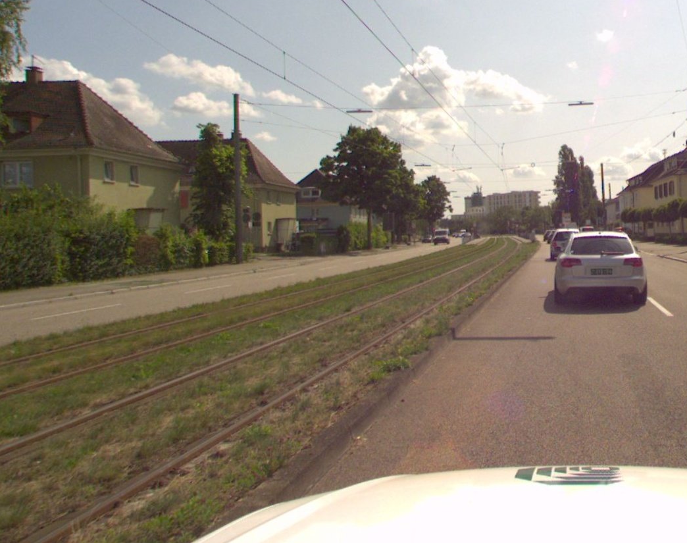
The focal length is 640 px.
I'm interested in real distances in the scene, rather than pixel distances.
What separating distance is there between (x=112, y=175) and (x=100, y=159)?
3.94 feet

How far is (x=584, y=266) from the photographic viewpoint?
11.0 metres

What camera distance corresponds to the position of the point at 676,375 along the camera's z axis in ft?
19.4

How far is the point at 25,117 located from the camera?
40589mm

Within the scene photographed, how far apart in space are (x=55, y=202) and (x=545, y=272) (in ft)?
71.3

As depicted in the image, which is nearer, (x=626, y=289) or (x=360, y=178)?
(x=626, y=289)

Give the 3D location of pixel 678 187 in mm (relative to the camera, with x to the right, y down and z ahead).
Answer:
(32688, -7948, 56623)

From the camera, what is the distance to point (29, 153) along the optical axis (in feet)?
130

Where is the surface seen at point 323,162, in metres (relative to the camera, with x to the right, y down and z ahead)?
(-1.32, -10.51, 65.71)

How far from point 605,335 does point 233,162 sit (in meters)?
37.8

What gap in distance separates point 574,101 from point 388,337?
111 ft

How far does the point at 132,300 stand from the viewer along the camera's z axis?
22490mm

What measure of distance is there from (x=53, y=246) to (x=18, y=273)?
83.7 inches

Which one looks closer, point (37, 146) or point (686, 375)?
point (686, 375)

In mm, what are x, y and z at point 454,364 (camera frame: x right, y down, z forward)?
(1294, 1059, 7394)

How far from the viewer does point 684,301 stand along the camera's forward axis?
11.6 meters

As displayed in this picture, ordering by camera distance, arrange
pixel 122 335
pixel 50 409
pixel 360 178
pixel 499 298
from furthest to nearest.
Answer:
pixel 360 178 > pixel 499 298 > pixel 122 335 > pixel 50 409

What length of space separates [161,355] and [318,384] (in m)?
3.36

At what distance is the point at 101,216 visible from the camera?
3365 centimetres

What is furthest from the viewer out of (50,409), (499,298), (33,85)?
(33,85)

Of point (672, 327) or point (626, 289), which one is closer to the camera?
point (672, 327)

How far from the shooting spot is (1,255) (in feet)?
91.9

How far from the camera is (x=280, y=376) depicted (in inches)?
293
